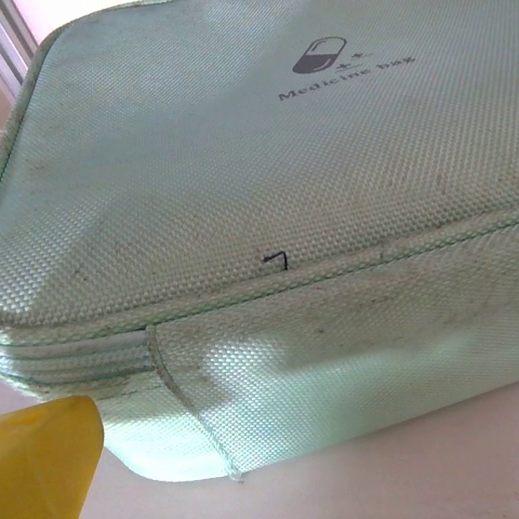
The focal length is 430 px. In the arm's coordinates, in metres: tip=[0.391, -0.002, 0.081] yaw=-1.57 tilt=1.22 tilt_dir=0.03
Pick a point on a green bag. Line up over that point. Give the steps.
Green bag: at (315, 216)
Where the gripper would land: (330, 502)
Gap right in the image ≈ 0.004 m
Gap up in the image ≈ 0.040 m
Image right, in the arm's axes = (cos(yaw), sin(yaw)) = (cos(-1.57), sin(-1.57)) = (0.001, -1.000)
Image up, in the arm's axes = (-sin(yaw), cos(yaw)) = (1.000, 0.001)
Move = gap right × image right + gap up × image up = 0.004 × (0.001, -1.000) + 0.040 × (1.000, 0.001) = (0.040, -0.004) m
Goal = tip + move = (0.391, -0.002) + (0.040, -0.004) = (0.431, -0.006) m
Length of the move = √(0.040² + (-0.004)²) = 0.040 m
Lined up already (within 0.02 m)? 0.040 ≥ 0.02, so no
